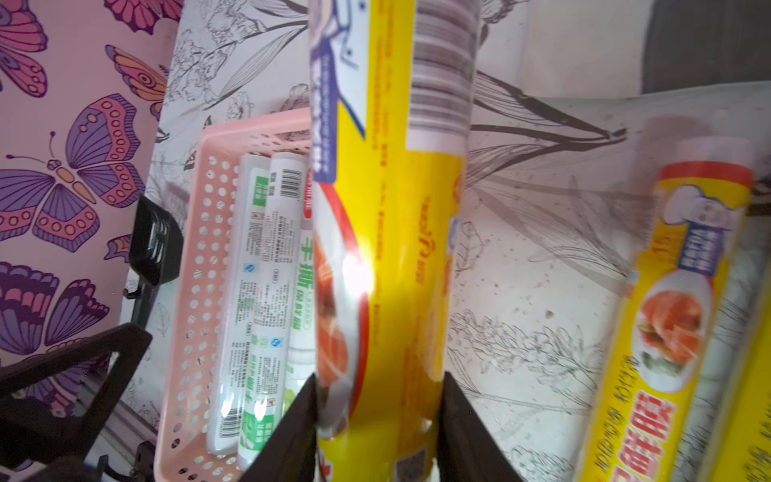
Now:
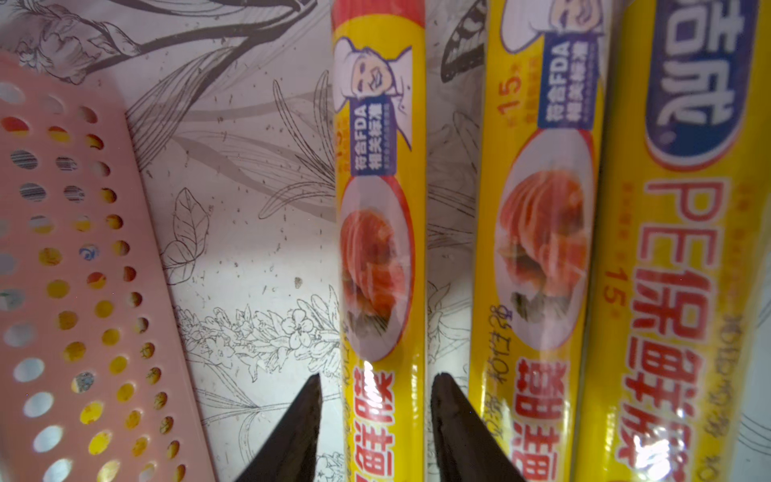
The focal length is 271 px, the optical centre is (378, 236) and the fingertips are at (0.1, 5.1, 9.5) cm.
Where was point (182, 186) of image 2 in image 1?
[468, 220]
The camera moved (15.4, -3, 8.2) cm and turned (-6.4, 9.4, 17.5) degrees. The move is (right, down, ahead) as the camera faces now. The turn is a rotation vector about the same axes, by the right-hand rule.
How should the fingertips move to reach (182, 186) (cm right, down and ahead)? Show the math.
Same point in image 1: (468, 220)
Lens distortion: small
With the camera's turn undone = (468, 220) rotated by (6.4, -9.4, -17.5) degrees = (409, 172)
Disparity in x = 409 - 182 = 227 px
Pixels from centre = 409 - 378 = 31 px
Depth = (focal length * move right - pixels from centre * move ahead) / disparity = (271 * 15.4 - 31 * 8.2) / 227 = (4173.4 - 254.2) / 227 = 3919.2 / 227 = 17.3 cm
Right of the camera ≈ -12.5 cm
Down from the camera ≈ -3.0 cm
Offset = (right, down, depth) - fingertips = (-12.5, -3.0, 17.3) - (0.1, 5.1, 9.5) = (-12.6, -8.1, 7.8) cm
Between the fingers? no
